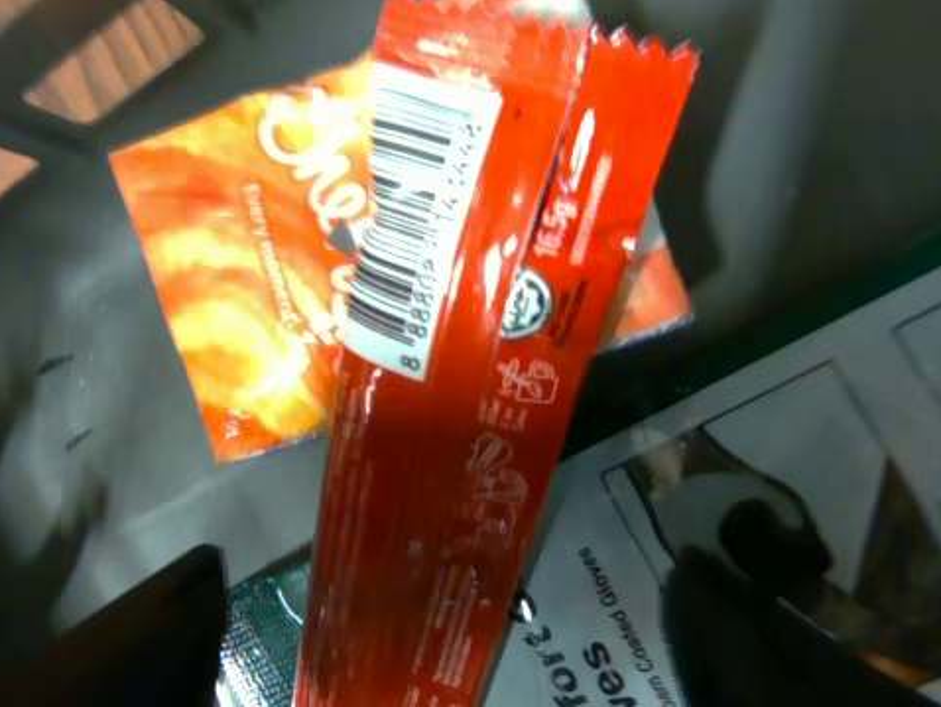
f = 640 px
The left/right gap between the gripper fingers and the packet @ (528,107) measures 0.010 m to the right.
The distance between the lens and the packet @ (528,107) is 0.065 m.
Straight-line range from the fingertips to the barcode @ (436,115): 0.065 m.
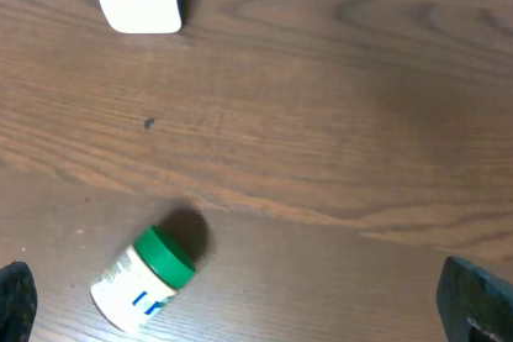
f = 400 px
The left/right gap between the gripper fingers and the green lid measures 0.066 m to the left.
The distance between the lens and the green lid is 0.377 m.
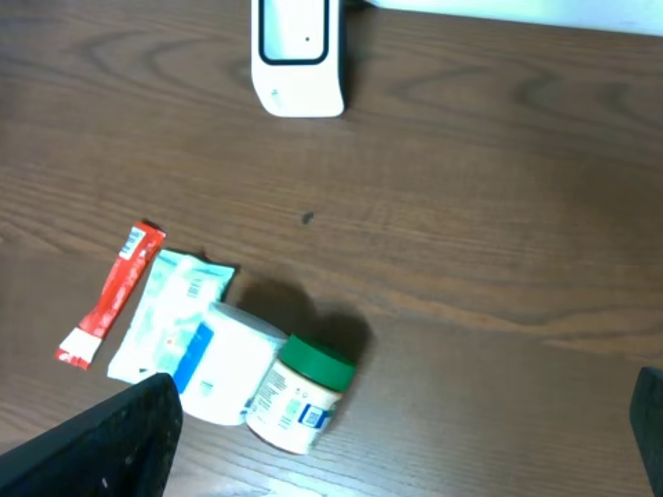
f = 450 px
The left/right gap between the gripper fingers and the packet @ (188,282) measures 0.209 m to the left.
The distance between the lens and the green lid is 0.376 m.
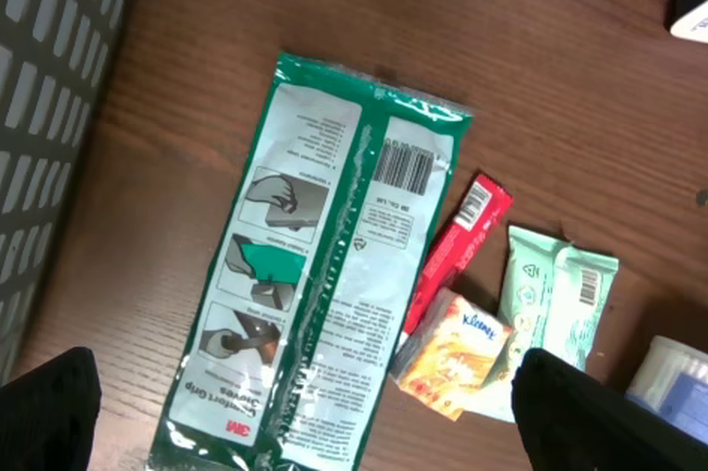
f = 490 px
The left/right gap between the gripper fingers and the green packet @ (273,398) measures 0.021 m to the left.
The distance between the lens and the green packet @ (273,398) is 0.319 m.
